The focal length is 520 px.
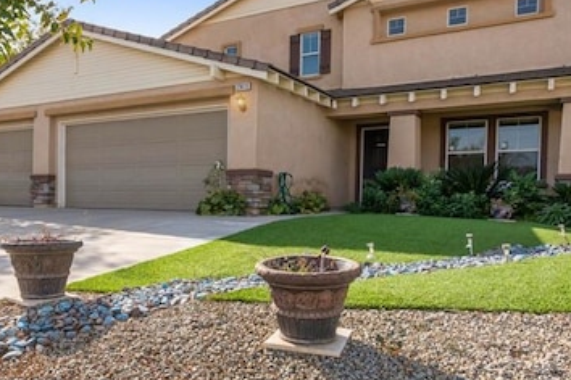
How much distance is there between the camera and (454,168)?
13184 mm

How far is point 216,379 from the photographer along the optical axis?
2.93m

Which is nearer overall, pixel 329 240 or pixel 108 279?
pixel 108 279

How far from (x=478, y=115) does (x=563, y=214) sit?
4.18 meters

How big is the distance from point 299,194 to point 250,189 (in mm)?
1710

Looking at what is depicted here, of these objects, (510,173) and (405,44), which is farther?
(405,44)

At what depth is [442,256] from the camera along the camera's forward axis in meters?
6.76

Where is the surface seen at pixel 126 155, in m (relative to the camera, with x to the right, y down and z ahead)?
(-4.16, -0.90, 13.11)

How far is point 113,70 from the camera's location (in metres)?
12.5

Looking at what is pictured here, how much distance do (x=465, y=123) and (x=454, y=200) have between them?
333 cm

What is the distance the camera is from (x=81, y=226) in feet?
31.6

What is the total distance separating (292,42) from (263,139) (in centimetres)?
564

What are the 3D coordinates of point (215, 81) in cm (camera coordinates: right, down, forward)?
(-158, -240, 1133)

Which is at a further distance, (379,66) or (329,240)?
(379,66)

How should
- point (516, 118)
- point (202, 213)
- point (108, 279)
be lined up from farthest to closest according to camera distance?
point (516, 118)
point (202, 213)
point (108, 279)

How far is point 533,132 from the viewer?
13.3m

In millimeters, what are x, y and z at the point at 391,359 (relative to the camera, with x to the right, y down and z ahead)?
(650, 1067, 3284)

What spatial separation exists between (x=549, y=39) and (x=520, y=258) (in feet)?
27.7

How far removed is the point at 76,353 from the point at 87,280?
209 centimetres

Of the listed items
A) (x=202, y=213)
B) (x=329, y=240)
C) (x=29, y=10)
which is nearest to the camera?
(x=29, y=10)

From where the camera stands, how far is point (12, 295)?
15.6 ft

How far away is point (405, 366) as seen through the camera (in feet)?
10.5

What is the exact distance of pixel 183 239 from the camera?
8023 millimetres
